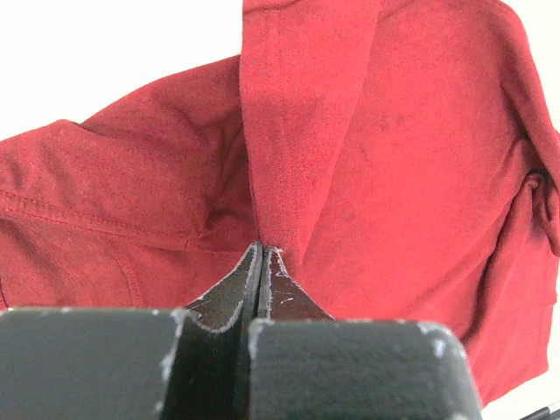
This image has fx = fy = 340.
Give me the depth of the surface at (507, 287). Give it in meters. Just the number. 0.390
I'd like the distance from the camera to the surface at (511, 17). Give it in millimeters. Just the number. 278
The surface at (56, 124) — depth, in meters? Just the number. 0.177
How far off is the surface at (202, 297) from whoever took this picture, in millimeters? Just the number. 88
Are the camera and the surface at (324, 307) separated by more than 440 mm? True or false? false
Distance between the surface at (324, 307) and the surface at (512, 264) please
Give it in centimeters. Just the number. 21.2
